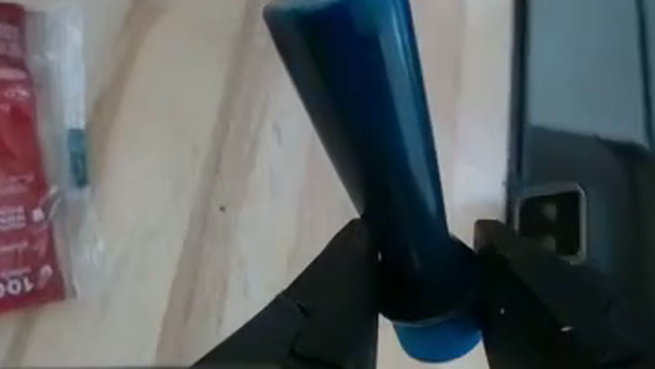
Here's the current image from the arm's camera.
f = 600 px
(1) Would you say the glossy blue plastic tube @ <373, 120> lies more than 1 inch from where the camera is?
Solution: Yes.
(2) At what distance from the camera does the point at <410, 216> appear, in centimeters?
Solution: 9.2
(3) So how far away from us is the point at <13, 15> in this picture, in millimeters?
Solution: 212
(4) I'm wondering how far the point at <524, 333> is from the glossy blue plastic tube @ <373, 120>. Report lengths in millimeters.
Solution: 35
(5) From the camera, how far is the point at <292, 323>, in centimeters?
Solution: 7.0
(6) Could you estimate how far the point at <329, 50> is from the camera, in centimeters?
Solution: 8.0
